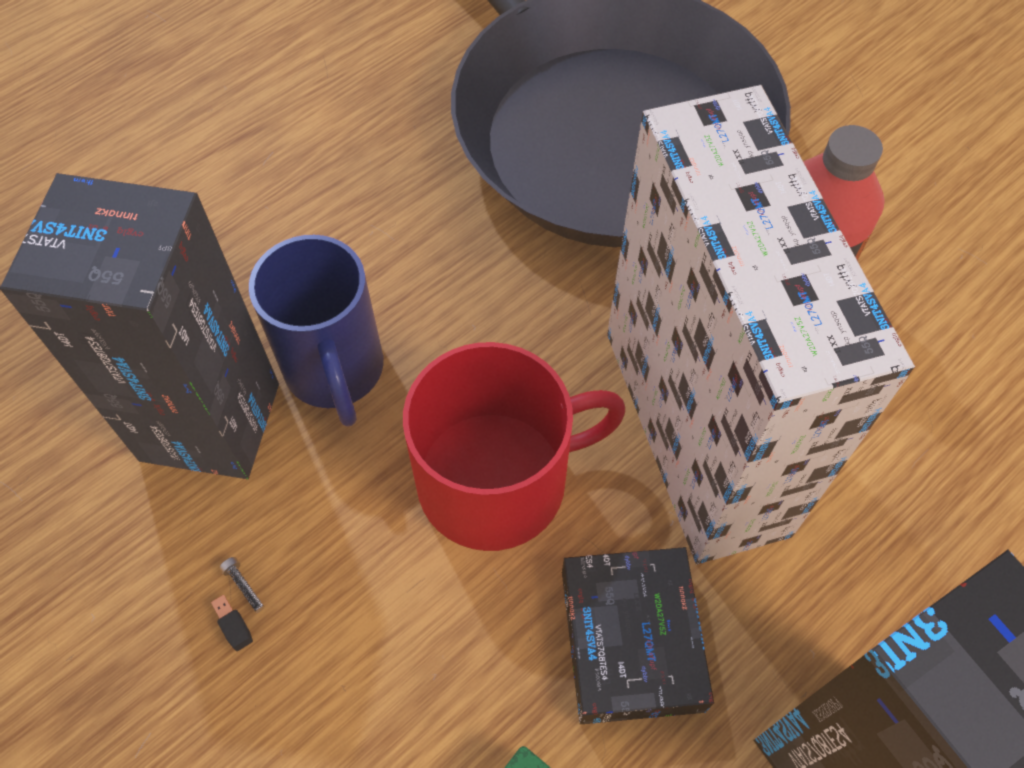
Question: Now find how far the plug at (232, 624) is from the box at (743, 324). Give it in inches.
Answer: around 13.1 inches

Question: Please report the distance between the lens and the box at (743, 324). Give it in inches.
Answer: around 16.9 inches

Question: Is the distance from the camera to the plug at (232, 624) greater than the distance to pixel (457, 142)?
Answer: no

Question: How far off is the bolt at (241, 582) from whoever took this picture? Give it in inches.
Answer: around 22.9 inches

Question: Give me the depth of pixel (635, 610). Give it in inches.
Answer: around 21.8 inches

